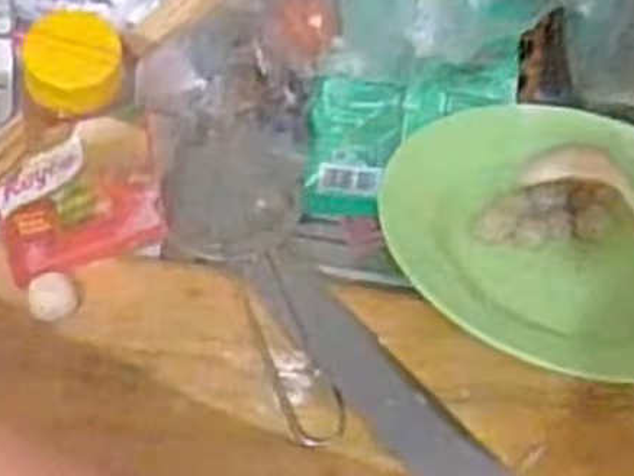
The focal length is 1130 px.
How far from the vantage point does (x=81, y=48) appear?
0.509m

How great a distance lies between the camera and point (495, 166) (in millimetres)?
605

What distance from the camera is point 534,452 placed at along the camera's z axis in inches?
20.72

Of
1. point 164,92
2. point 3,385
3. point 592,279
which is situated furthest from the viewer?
point 164,92

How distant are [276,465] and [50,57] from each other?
209 mm

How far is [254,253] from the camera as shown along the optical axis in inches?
22.10

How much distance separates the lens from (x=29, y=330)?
0.521m

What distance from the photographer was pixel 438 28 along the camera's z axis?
54.4cm

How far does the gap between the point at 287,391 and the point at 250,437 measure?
0.029 meters

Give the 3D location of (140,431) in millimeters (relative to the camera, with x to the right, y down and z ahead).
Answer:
(-81, 89, 508)

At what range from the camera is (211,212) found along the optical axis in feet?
1.978

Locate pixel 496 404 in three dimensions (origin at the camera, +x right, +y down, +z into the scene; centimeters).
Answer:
(8.5, 7.9, 53.7)

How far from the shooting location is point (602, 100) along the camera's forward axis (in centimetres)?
66.2

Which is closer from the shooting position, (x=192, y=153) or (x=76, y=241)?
(x=76, y=241)

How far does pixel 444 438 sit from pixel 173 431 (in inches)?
4.96

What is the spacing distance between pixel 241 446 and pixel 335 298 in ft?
0.290

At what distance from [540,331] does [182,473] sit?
18.4cm

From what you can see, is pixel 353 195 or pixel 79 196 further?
pixel 353 195

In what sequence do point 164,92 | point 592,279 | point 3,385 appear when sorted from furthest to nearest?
1. point 164,92
2. point 592,279
3. point 3,385

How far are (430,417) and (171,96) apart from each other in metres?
0.237

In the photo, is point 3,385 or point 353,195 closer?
point 3,385

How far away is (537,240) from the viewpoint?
0.591 metres

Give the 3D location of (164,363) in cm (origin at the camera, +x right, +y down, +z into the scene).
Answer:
(-7.2, 5.9, 52.6)
